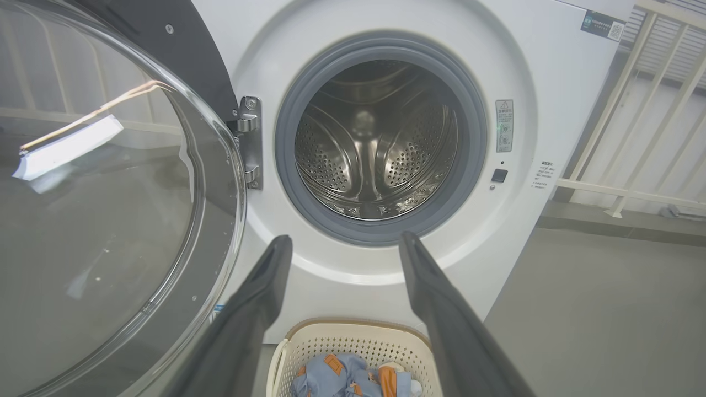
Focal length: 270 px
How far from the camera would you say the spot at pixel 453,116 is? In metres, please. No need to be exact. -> About 0.41 metres.
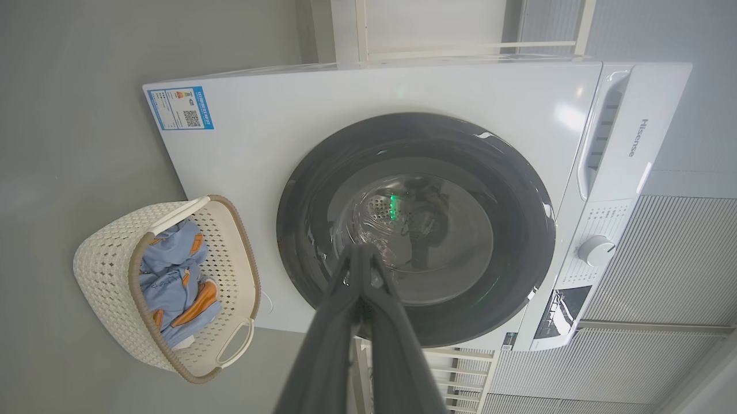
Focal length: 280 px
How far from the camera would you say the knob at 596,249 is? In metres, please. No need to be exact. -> About 0.46 metres.
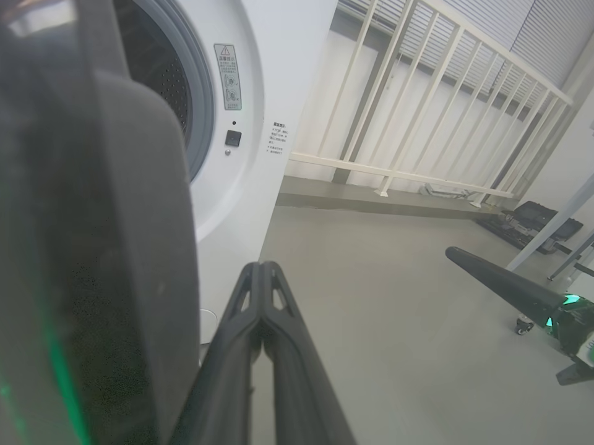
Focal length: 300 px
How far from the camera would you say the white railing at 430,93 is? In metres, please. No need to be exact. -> About 1.33 metres.
